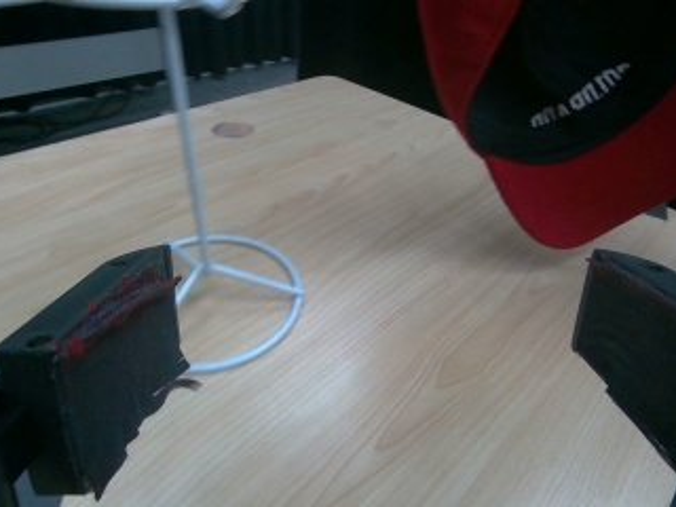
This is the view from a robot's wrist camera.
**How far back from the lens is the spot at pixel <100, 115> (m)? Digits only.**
1.962

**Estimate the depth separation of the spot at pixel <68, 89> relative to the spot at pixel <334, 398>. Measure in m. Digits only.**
1.730

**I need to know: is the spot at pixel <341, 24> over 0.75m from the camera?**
Yes.

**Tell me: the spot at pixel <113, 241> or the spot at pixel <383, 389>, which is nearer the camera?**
spot at pixel <383, 389>

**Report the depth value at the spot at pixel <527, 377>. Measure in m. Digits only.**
0.298

